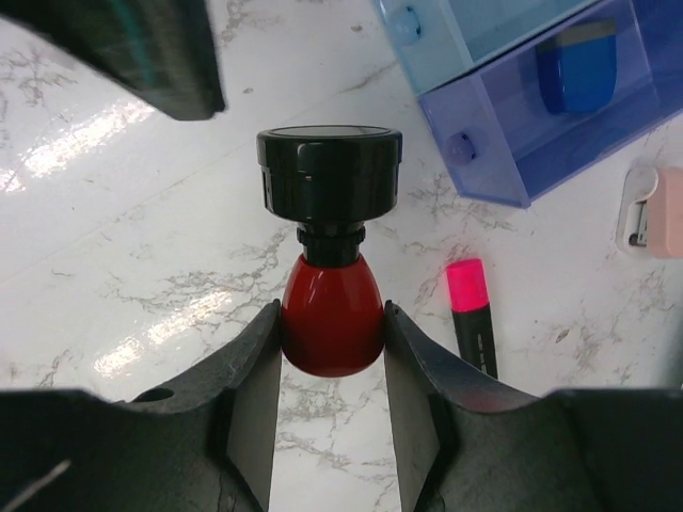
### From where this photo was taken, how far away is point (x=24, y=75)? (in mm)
237 millimeters from the camera.

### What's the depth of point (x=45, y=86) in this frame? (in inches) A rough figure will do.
Depth: 9 inches.

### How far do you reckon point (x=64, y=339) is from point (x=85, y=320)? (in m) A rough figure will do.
About 0.02 meters.

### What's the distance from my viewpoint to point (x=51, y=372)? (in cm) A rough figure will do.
27 centimeters or so.

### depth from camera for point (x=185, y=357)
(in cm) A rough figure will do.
Close to 28 centimeters.

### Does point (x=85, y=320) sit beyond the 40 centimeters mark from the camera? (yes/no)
no

